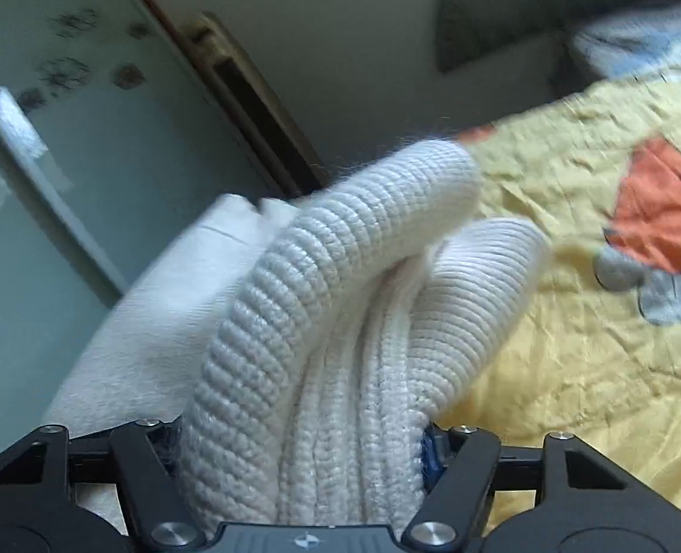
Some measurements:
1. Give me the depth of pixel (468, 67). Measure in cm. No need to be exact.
117 cm
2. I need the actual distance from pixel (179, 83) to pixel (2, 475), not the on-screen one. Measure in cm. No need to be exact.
157 cm
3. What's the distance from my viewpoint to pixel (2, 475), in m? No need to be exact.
0.06 m
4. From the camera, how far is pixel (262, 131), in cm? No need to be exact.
130 cm
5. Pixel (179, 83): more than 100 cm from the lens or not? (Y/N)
Y
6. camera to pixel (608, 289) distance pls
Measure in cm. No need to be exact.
21 cm
